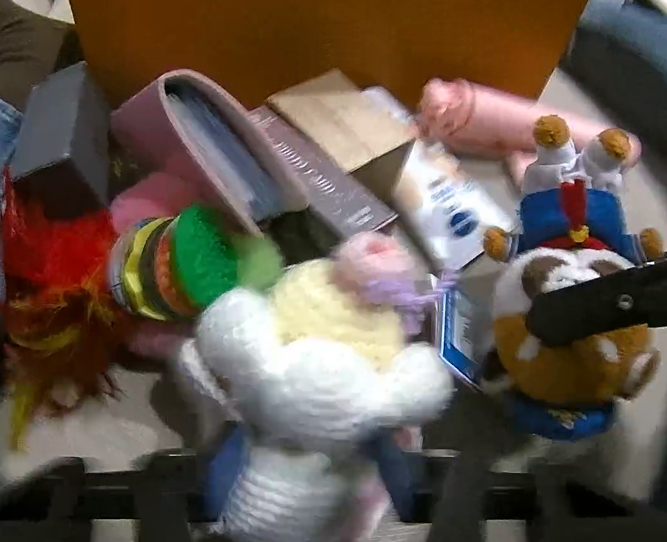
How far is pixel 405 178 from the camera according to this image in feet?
0.889

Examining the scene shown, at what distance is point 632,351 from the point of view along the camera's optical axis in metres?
0.149

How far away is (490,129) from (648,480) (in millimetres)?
237

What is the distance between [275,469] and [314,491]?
13 mm

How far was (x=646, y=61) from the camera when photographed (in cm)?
30.6

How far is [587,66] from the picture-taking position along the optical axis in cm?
35.7

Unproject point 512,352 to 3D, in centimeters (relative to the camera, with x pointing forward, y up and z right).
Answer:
(17.6, -3.1, 7.1)

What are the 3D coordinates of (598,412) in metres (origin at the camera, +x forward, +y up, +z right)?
(0.164, -0.054, 0.107)

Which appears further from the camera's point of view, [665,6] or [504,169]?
[665,6]

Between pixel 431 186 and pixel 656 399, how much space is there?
0.643 ft

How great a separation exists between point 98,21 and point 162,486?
24.5cm

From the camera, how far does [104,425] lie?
0.197m

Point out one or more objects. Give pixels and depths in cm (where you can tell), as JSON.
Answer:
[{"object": "open orange box", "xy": [322, 20], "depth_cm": 24.3}, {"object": "white crocheted doll", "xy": [310, 391], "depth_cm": 12.2}, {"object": "pink album", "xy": [194, 141]}]

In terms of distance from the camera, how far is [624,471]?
219mm

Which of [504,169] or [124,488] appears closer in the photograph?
[124,488]

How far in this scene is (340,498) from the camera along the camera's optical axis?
0.404ft

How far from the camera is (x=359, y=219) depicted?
19.9 centimetres

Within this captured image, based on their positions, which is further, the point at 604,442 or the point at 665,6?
the point at 665,6
